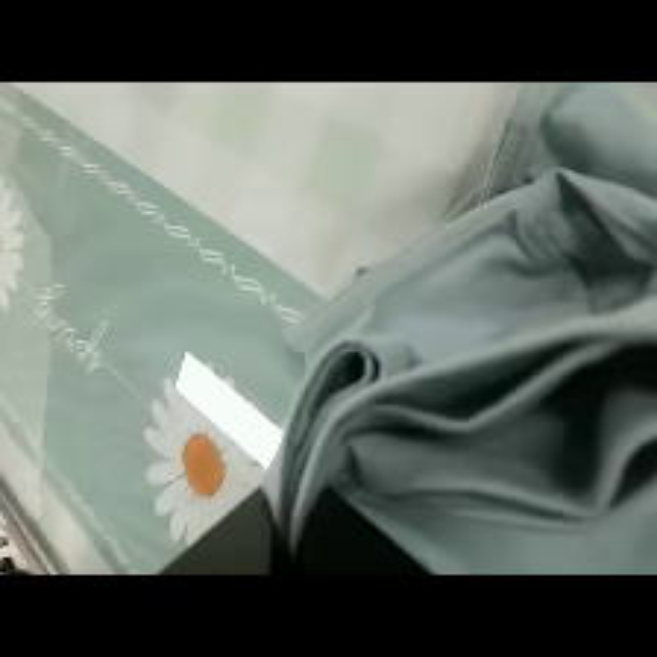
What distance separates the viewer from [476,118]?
276 mm

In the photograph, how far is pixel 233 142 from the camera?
37.8cm

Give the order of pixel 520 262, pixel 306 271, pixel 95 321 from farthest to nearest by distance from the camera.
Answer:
pixel 95 321 → pixel 306 271 → pixel 520 262

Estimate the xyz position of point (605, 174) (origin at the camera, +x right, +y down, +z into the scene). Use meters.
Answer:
(0.113, -0.067, 0.239)

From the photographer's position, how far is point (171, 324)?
43.3cm

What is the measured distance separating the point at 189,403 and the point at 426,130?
0.222m

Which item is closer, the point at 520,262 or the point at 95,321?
the point at 520,262

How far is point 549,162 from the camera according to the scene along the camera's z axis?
0.251 m

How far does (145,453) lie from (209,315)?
122 mm

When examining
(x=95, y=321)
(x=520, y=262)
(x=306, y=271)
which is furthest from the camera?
(x=95, y=321)

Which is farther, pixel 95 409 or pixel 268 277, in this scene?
pixel 95 409

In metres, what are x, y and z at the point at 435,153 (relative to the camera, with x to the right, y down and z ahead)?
(0.065, -0.091, 0.290)

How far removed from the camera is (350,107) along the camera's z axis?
0.320 metres

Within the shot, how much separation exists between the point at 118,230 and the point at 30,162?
0.457 ft

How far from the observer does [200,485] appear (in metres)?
0.427

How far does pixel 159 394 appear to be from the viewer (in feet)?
1.475

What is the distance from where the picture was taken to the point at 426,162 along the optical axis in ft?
0.963

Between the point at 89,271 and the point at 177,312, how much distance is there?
0.361 ft

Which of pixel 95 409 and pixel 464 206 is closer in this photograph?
pixel 464 206

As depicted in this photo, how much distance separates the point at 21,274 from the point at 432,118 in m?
0.405

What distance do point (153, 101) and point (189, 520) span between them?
26.9 centimetres

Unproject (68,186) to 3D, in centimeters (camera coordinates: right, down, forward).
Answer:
(-16.3, -13.5, 50.8)

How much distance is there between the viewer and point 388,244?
31.1 centimetres
